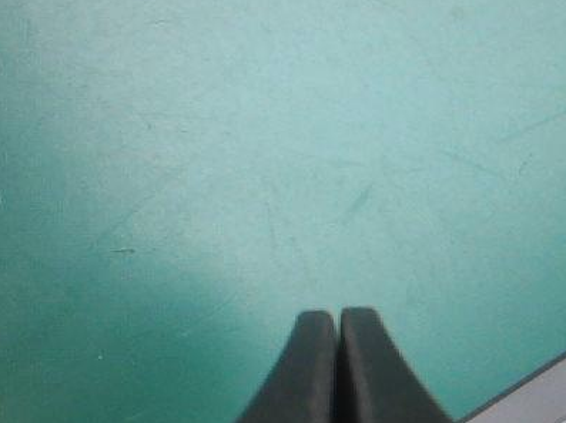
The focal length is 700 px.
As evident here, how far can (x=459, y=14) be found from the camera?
331mm

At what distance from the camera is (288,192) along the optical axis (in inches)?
12.07

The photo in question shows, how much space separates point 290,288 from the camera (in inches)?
11.90

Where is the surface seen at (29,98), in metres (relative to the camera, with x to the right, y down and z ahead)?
(-0.102, -0.046, 0.291)

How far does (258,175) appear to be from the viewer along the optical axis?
305 millimetres

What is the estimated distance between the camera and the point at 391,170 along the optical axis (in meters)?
0.316

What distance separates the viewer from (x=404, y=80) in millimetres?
322

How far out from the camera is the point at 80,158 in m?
0.293

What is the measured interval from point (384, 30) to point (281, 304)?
0.441 feet

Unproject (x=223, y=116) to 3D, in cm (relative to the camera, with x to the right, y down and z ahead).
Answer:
(-2.6, -4.1, 30.5)

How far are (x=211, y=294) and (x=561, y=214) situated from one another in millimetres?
168

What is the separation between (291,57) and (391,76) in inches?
1.87

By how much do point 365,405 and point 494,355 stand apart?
24.7 cm

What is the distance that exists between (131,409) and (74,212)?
0.265ft

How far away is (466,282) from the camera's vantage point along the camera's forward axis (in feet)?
1.041

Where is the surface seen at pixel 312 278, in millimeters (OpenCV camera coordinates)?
(13, 29, 305)

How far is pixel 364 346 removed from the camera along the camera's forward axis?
0.101m

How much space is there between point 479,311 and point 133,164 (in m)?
0.165
